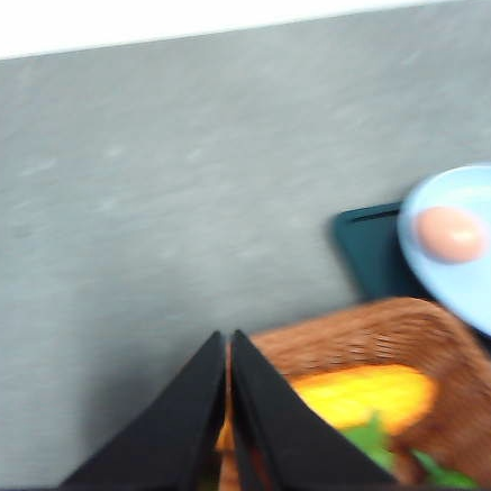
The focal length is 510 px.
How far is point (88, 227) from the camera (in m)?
0.47
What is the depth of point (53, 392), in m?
0.37
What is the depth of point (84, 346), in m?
0.39
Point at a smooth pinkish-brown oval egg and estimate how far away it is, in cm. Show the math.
Position in the image: (451, 233)
Opposite edges: (418, 234), (488, 234)
Apparent size = 488 - 418 = 70 px
Real size: about 5.6 cm
Depth = focal length * real size / apparent size = 510 * 5.6 / 70 = 40.8 cm
